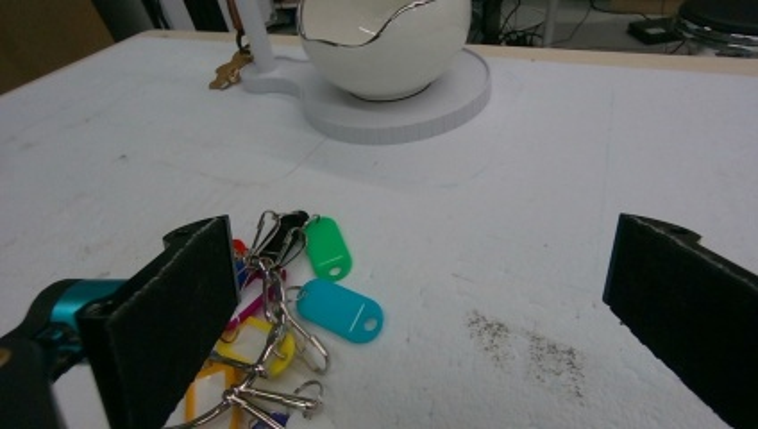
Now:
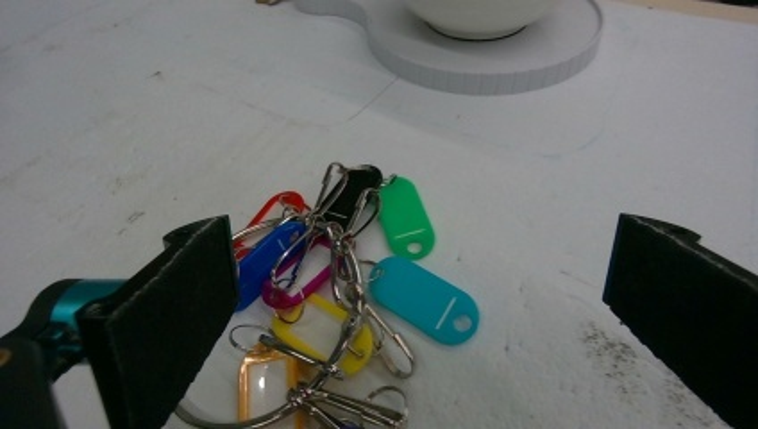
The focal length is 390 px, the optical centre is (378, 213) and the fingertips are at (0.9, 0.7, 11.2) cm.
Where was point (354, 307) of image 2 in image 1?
[279, 320]
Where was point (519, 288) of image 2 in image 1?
[419, 292]
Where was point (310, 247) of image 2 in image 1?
[247, 281]
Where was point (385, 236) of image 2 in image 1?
[311, 265]
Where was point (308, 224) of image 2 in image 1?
[245, 262]
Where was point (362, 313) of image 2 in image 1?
[285, 324]
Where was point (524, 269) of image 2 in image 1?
[423, 276]
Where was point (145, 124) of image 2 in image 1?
[112, 199]
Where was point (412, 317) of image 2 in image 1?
[331, 325]
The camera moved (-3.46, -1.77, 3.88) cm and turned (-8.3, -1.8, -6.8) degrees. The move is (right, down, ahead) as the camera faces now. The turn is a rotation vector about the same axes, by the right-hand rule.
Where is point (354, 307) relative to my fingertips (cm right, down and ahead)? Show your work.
Same point in image 1: (279, 320)
Lens distortion: small
Without the rotation = (279, 320) rotated by (8.3, 1.8, 6.8) degrees = (286, 250)
Disparity in x = 286 - 354 = -68 px
Pixels from centre = 286 - 378 = -92 px
Depth = (focal length * move right - pixels from centre * move ahead) / disparity = (390 * (-3.46) - (-92) * 3.88) / (-68) = (-1349.4 - (-356.96)) / (-68) = -992.44 / (-68) = 14.6 cm
Right of the camera = (x - centre x) * depth / focal length = (354 - 378) * 14.6 / 390 = -0.9 cm
Down from the camera = (y - centre y) * depth / focal length = (307 - 213) * 14.6 / 390 = 3.5 cm
Offset = (right, down, depth) - fingertips = (-0.9, 3.5, 14.6) - (0.9, 0.7, 11.2) = (-1.8, 2.8, 3.4) cm
Would closing now pinch that exact spot? no
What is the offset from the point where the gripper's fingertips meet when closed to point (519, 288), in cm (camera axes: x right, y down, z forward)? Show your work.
Same point in image 1: (419, 292)
Lens distortion: small
Without the rotation = (419, 292) rotated by (8.3, 1.8, 6.8) degrees = (424, 240)
Disparity in x = 424 - 519 = -95 px
Pixels from centre = 424 - 378 = 46 px
Depth = (focal length * move right - pixels from centre * move ahead) / disparity = (390 * (-3.46) - 46 * 3.88) / (-95) = (-1349.4 - 178.48) / (-95) = -1527.88 / (-95) = 16.1 cm
Right of the camera = (x - centre x) * depth / focal length = (519 - 378) * 16.1 / 390 = 5.8 cm
Down from the camera = (y - centre y) * depth / focal length = (288 - 213) * 16.1 / 390 = 3.1 cm
Offset = (right, down, depth) - fingertips = (5.8, 3.1, 16.1) - (0.9, 0.7, 11.2) = (4.9, 2.4, 4.9) cm
Would closing now pinch that exact spot? no
